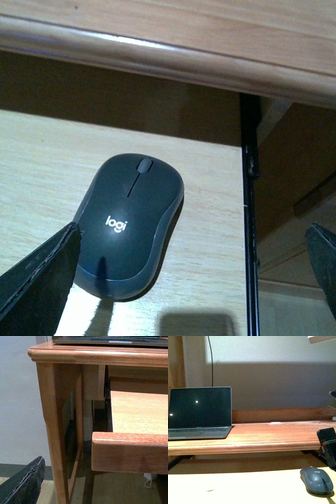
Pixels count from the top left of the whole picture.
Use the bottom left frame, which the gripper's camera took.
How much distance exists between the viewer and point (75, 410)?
1.030 m

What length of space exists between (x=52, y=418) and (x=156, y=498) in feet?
2.425

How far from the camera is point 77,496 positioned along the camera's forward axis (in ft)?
2.862

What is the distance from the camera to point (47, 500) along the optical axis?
85.8 cm

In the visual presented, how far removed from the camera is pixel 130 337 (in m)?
0.498

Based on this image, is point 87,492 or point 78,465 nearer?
point 87,492

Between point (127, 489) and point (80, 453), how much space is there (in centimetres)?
33.9

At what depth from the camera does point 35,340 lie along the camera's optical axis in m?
0.642

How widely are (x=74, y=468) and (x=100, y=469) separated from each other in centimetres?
73.9

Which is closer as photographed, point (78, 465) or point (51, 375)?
point (51, 375)

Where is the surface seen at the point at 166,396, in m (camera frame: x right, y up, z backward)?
(0.169, 0.049, -0.345)

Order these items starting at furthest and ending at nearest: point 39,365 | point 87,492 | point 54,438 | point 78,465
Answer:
point 78,465 → point 87,492 → point 54,438 → point 39,365

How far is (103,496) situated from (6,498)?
0.891 metres

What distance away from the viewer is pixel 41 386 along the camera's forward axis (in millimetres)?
391

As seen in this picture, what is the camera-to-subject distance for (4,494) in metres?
0.069

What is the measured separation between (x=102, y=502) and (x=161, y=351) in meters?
0.747

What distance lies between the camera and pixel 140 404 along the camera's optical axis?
309 millimetres

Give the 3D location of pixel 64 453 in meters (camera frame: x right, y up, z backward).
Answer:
(-0.058, -0.101, -0.515)

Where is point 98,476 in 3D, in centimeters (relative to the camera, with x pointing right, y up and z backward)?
(8.5, -33.0, -98.4)

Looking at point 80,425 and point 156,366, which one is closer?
point 156,366

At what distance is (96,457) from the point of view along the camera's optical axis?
19.6 cm

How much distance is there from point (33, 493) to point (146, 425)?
0.198 m

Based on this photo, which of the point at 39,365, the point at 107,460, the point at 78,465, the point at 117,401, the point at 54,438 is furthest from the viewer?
the point at 78,465
